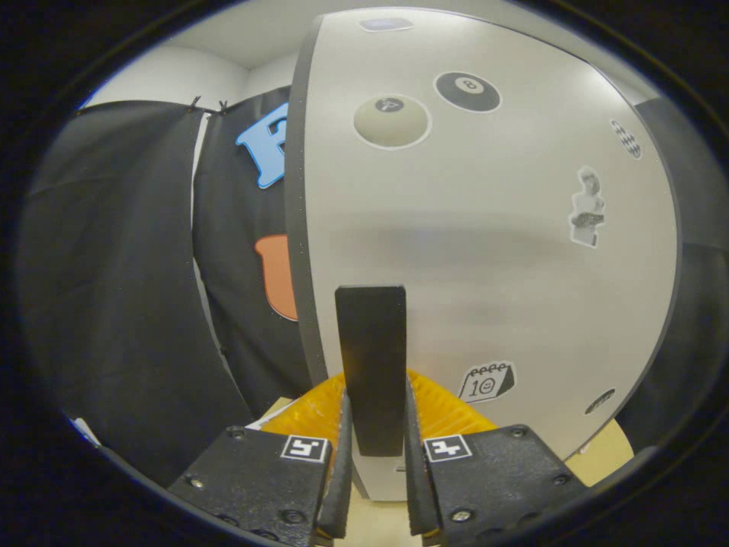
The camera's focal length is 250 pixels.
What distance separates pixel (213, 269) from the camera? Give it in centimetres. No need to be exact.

78 centimetres

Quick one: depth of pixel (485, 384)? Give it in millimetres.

147 millimetres

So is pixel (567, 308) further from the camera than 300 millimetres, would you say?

no

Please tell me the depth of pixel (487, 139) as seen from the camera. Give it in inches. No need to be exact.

5 inches

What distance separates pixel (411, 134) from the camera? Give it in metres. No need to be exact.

0.12 metres

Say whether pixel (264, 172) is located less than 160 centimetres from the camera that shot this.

yes

